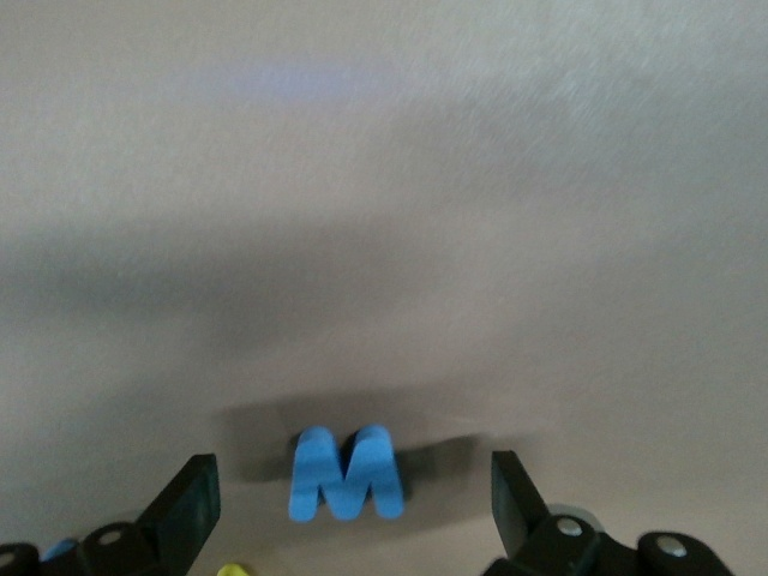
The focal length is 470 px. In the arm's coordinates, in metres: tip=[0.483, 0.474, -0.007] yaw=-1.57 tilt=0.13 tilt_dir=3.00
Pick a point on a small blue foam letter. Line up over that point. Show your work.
Small blue foam letter: at (372, 471)
Where the gripper would land: (356, 458)
Error right in the image ≈ 0.006 m
Error up in the image ≈ 0.002 m
Image right, in the arm's axes = (cos(yaw), sin(yaw)) = (cos(-1.57), sin(-1.57)) = (0.001, -1.000)
Image up, in the arm's axes = (-sin(yaw), cos(yaw)) = (1.000, 0.001)
Move = error right · image right + error up · image up = 0.006 · (0.001, -1.000) + 0.002 · (1.000, 0.001) = (0.002, -0.006) m
Goal = tip + move = (0.483, 0.474) + (0.002, -0.006) = (0.485, 0.468) m
Distance to move = √(0.002² + (-0.006)²) = 0.006 m
Already lined up (within 0.02 m)? 0.006 < 0.02, so yes
